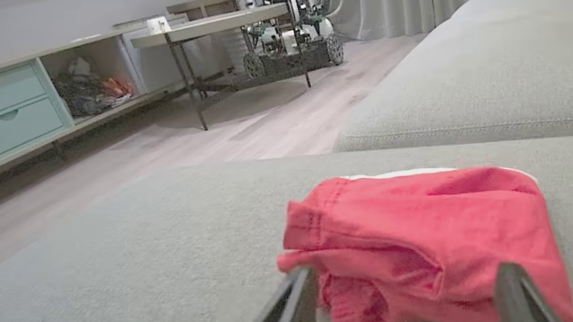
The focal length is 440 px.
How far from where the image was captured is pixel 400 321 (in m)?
0.224

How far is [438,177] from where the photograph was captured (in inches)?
11.38

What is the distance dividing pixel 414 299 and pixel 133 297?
9.39 inches

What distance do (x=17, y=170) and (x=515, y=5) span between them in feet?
8.151

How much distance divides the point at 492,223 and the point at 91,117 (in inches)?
103.83

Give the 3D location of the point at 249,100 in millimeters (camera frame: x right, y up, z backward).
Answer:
(-203, 352, -2904)

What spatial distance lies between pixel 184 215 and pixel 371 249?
0.303 m

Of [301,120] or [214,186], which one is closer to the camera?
[214,186]

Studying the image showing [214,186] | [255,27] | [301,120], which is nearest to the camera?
[214,186]

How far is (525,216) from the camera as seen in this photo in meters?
0.232

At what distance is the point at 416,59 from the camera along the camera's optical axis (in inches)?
39.79

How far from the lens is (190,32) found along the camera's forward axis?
93.67 inches

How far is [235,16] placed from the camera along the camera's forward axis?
244.5cm

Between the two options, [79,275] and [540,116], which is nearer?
[79,275]

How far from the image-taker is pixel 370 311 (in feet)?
0.760

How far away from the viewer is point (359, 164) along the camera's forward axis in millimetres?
492

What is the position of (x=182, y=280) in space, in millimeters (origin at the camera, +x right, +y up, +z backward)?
(-79, -93, -361)

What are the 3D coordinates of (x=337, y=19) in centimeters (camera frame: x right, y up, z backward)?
(47.7, 126.0, -426.2)

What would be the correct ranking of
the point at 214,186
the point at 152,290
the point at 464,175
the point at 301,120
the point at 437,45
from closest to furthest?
the point at 464,175, the point at 152,290, the point at 214,186, the point at 437,45, the point at 301,120

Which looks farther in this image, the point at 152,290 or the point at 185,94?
the point at 185,94

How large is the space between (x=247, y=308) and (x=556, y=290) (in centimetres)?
19.5

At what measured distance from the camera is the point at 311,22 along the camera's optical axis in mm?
3323

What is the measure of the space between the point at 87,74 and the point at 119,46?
27.3 cm
